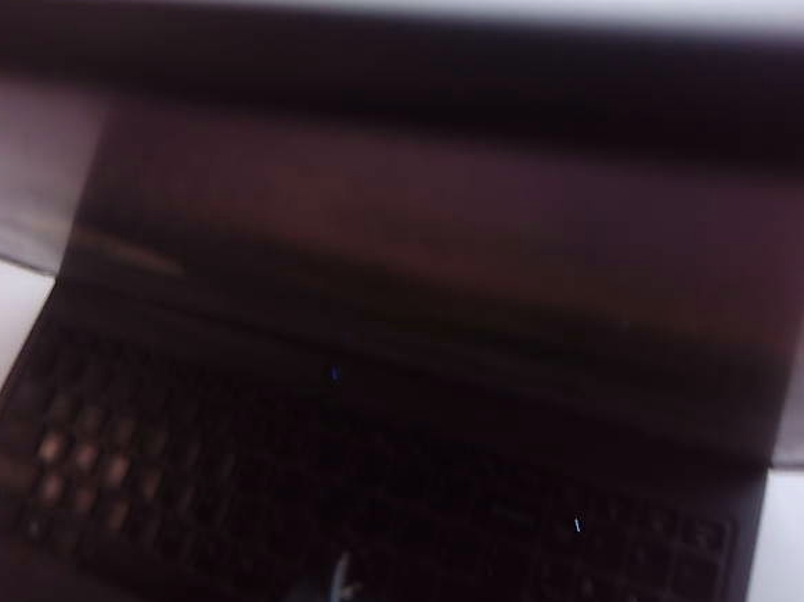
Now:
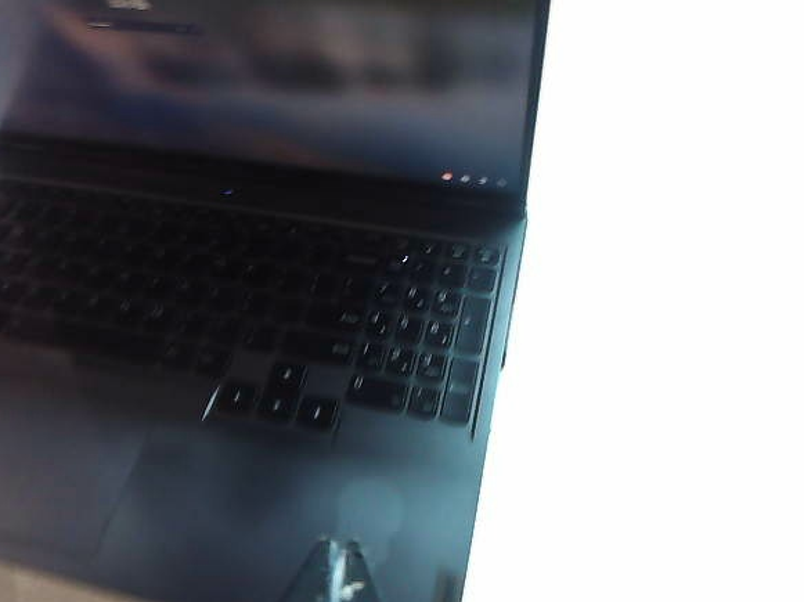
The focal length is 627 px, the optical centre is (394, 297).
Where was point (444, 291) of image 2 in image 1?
[636, 592]
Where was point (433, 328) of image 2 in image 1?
out of view
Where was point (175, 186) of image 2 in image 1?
[265, 358]
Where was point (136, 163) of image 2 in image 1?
[218, 323]
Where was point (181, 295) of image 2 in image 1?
[276, 539]
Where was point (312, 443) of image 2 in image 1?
out of view
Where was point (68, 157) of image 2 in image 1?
[140, 303]
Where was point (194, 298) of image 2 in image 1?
[291, 545]
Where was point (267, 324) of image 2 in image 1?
out of view
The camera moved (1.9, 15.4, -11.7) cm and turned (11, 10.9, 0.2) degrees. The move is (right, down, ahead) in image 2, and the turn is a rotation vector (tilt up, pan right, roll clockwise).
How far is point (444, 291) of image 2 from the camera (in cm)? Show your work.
Match in image 1: (636, 592)
Lens distortion: small
With the camera's turn undone = (636, 592) rotated by (-11, -10.9, -0.2) degrees = (527, 732)
Shift in y = 732 - 291 = 441 px
Pixels from centre = 732 - 297 = 435 px
Depth = (focal length * move down - pixels from centre * move ahead) / shift = (627 * 15.4 - 435 * (-11.7)) / 441 = (9655.8 - (-5089.5)) / 441 = 14745.3 / 441 = 33.4 cm
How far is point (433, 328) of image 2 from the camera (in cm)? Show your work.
Match in image 1: out of view, so can't triangulate
Depth: about 32.4 cm
